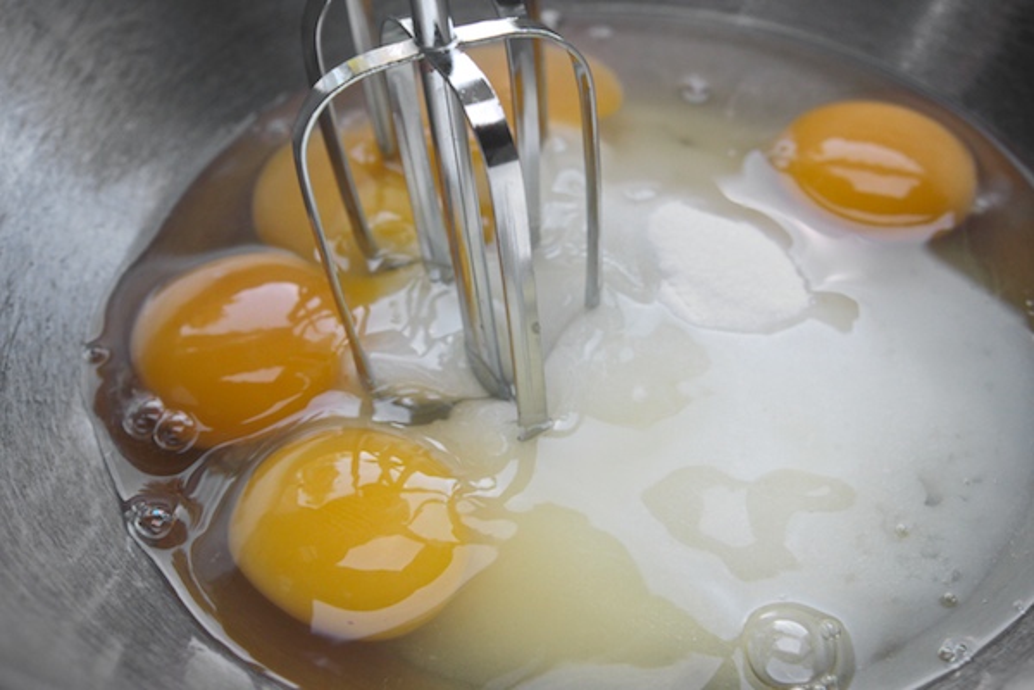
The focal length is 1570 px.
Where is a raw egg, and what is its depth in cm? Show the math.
Position in the image: (352, 532)
Edges: (235, 508), (467, 558)
Size in pixels = sqrt((467 - 235)^2 + (558 - 508)^2) = 237 px
True size ≈ 3.8 cm
Depth = focal length * true size / size in pixels = 1570 * 3.8 / 237 = 25.2 cm
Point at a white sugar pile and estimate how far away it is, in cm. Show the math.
Position in the image: (724, 271)
Edges: (648, 228), (802, 316)
Size in pixels = sqrt((802 - 648)^2 + (316 - 228)^2) = 177 px
True size ≈ 3.3 cm
Depth = focal length * true size / size in pixels = 1570 * 3.3 / 177 = 29.3 cm
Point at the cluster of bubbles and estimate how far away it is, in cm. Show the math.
Position in the image: (161, 425)
Edges: (126, 411), (197, 439)
Size in pixels = sqrt((197 - 126)^2 + (439 - 411)^2) = 76 px
True size ≈ 1.3 cm
Depth = focal length * true size / size in pixels = 1570 * 1.3 / 76 = 26.9 cm
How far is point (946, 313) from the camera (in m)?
0.287
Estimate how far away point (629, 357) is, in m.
0.279
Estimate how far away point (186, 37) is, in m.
0.316
